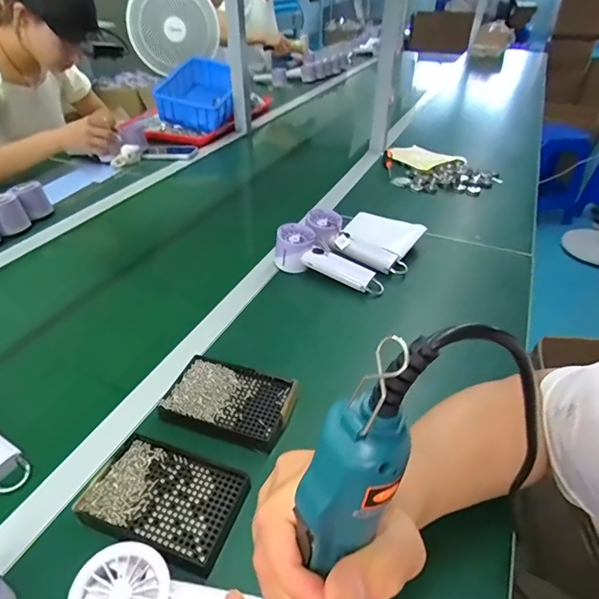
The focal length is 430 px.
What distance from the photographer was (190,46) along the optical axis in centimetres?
179.4

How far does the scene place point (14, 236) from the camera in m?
0.846

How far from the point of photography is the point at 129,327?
5.194 ft

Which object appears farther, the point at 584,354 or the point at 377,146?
the point at 377,146

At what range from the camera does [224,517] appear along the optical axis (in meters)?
0.396

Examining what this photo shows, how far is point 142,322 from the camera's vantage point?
162.5cm

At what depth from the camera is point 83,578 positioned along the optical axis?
29.4 centimetres

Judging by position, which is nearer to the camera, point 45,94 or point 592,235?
point 45,94

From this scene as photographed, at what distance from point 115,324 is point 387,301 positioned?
1.174 m

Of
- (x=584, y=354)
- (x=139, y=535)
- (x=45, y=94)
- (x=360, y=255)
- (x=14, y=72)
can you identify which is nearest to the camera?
(x=139, y=535)

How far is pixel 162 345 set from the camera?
65.84 inches

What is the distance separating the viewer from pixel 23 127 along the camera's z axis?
1187 mm

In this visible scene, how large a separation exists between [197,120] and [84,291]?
669 millimetres

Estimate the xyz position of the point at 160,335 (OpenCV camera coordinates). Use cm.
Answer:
(-54.7, 14.0, 168.0)

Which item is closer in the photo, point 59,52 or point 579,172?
point 59,52

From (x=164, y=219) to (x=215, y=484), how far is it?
1.265 metres

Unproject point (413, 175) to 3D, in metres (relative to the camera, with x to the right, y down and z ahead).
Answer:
(0.290, -0.315, 1.088)

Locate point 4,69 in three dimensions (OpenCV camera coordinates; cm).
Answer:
(-76.5, -59.6, 110.5)

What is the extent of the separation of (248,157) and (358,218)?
792 mm

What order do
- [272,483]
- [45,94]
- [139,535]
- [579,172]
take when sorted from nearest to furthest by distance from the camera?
[272,483] < [139,535] < [45,94] < [579,172]

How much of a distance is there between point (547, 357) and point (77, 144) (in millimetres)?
1288

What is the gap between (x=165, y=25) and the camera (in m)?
1.705

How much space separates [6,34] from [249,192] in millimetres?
815
